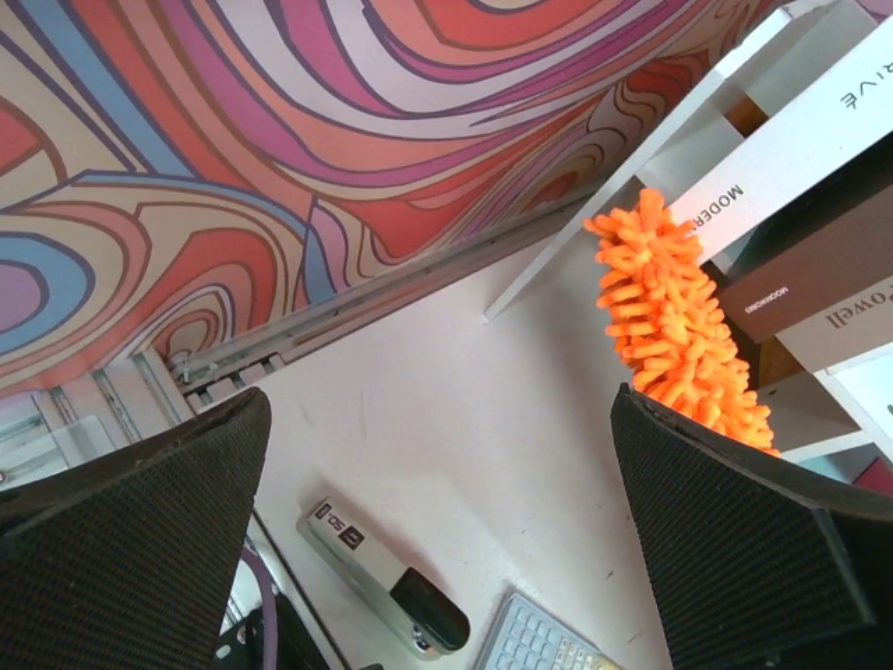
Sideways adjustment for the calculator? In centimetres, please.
6.6cm right
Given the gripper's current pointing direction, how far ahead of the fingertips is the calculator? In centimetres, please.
0.9cm
